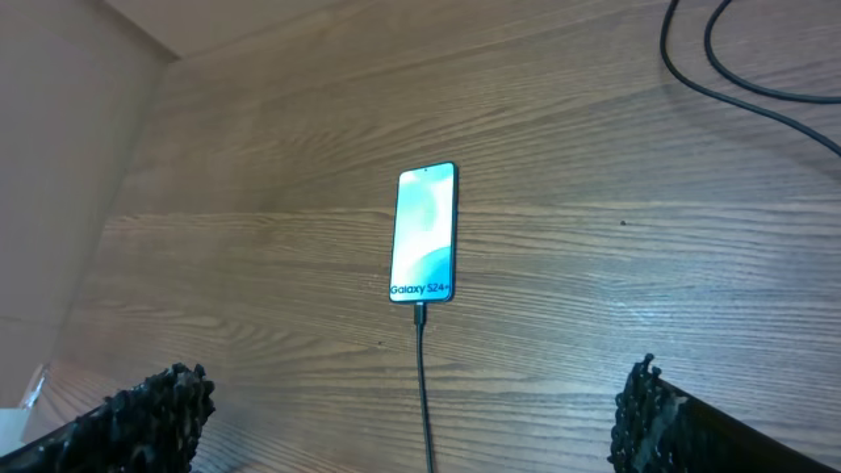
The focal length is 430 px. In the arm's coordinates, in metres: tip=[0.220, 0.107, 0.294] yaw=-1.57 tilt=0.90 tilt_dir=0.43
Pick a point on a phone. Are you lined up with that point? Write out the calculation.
Phone: at (427, 184)
Spot straight below the gripper: (590, 396)
Error right in the image: about -0.146 m
Error up in the image: about 0.227 m
Image right, in the arm's axes = (cos(yaw), sin(yaw)) = (cos(-1.57), sin(-1.57)) = (0.001, -1.000)
Image up, in the arm's axes = (-sin(yaw), cos(yaw)) = (1.000, 0.001)
Move = error right * image right + error up * image up = -0.146 * (0.001, -1.000) + 0.227 * (1.000, 0.001) = (0.227, 0.146) m
New position = tip + move = (0.220, 0.107) + (0.227, 0.146) = (0.447, 0.253) m
Distance to move = sqrt(0.227^2 + 0.146^2) = 0.270 m
Lined up (within 0.02 m)? 0.270 >= 0.02, so no
